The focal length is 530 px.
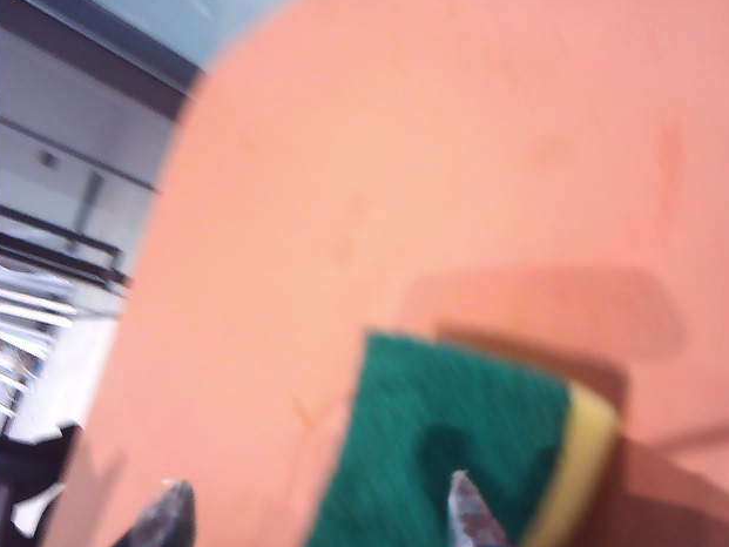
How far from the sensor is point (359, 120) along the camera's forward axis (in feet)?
0.936

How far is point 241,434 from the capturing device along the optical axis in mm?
262

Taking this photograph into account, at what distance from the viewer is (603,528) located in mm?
132

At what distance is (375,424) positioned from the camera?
158mm

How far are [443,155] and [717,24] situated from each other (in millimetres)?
103

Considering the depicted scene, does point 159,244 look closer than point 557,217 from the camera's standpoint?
No

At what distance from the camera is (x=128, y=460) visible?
13.50 inches

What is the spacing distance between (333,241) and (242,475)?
118 millimetres

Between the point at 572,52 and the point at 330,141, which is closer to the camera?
the point at 572,52

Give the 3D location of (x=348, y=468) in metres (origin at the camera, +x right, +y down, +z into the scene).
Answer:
(-0.005, 0.058, 0.158)

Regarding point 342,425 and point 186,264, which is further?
point 186,264

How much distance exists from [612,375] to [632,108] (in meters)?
0.085

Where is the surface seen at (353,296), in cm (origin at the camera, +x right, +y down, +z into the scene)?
(-0.5, 1.0, 23.6)

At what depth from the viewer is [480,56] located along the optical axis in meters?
0.230

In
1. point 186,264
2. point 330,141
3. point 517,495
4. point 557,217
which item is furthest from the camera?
point 186,264

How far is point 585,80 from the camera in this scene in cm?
18.5

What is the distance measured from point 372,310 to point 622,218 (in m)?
0.104

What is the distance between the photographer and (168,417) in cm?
32.5

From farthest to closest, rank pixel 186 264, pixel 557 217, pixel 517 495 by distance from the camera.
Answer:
pixel 186 264, pixel 557 217, pixel 517 495

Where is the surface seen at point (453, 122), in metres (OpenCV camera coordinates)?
(0.038, -0.065, 0.228)

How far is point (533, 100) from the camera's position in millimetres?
199

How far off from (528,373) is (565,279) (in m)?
0.038

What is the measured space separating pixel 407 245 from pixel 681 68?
0.111m
